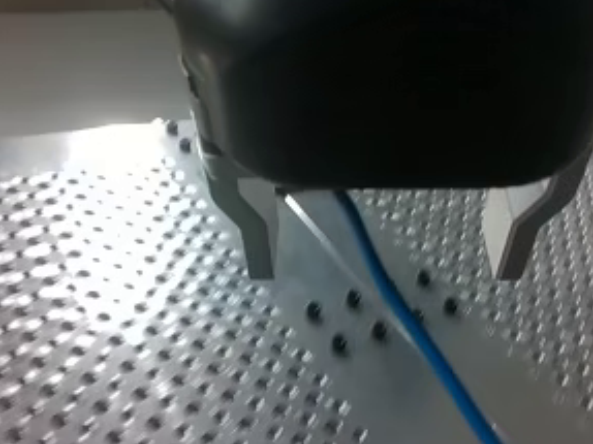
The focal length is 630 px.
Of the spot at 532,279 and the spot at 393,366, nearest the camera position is the spot at 393,366.
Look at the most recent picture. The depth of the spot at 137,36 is 2.428 m.
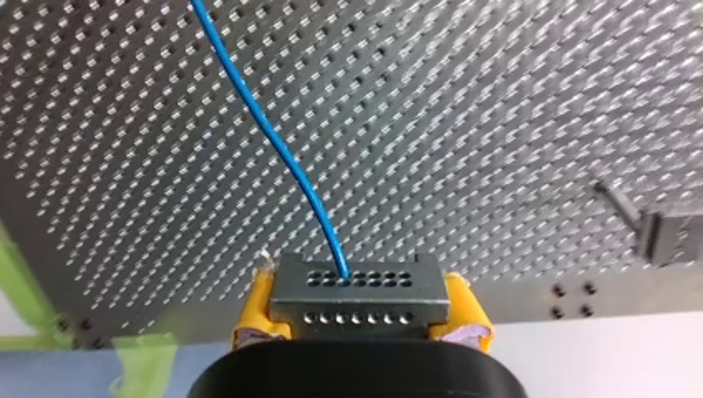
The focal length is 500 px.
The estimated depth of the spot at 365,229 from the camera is 0.466 m.
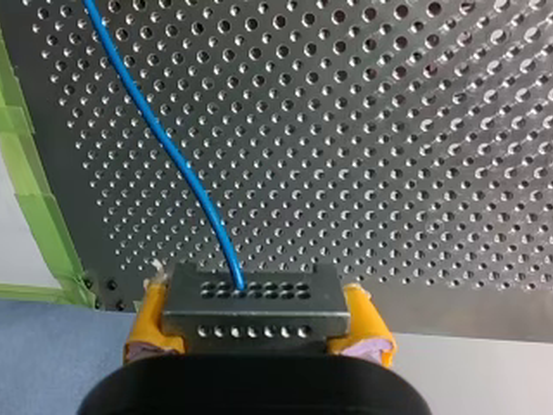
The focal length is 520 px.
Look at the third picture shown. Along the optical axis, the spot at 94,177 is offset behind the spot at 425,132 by 0.081 m.
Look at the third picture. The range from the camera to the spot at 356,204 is 0.437 m.
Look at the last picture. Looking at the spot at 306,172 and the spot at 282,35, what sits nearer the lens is the spot at 282,35.
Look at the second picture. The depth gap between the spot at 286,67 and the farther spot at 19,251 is 0.110 m.
